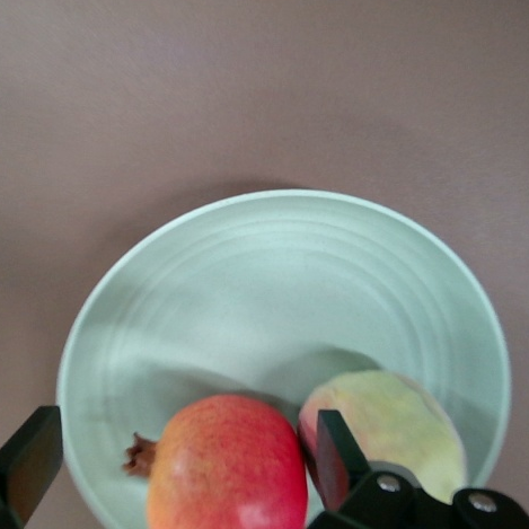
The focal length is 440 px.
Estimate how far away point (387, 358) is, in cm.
23.6
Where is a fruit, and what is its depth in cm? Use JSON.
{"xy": [225, 466], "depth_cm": 17.3}
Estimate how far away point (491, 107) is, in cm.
21.4
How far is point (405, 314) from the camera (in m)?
0.229
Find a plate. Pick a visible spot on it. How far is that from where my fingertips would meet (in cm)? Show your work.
Where the fingertips would meet: pixel (192, 419), depth ≈ 16.4 cm
Plate: pixel (267, 292), depth ≈ 22.8 cm
Forward = object depth - fingertip depth = 22.8 - 16.4 = 6.4 cm
Right of the fingertips ≈ 3.5 cm
Down from the fingertips ≈ -4.3 cm
Distance = √(forward² + right² + down²) = √(6.4² + 3.5² + (-4.3)²) = 8.5 cm
